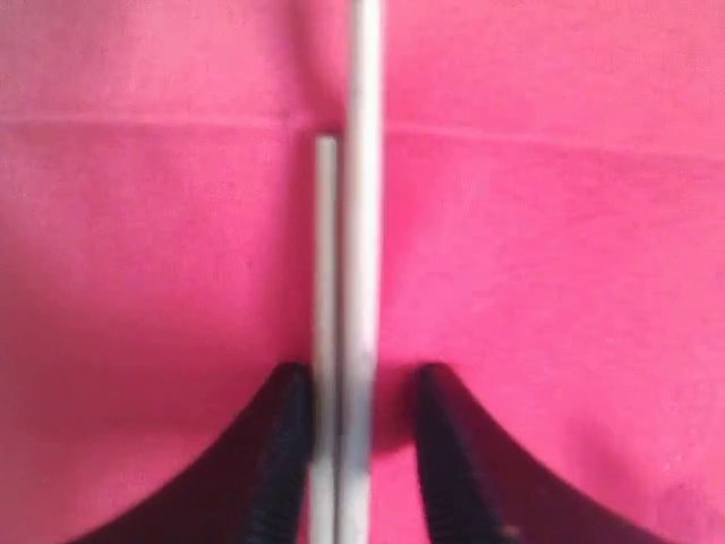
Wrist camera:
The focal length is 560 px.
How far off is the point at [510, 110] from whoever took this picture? 91 mm
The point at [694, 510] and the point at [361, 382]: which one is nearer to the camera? the point at [361, 382]
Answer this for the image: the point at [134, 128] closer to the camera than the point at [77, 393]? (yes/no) yes
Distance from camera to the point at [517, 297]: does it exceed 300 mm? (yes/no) no
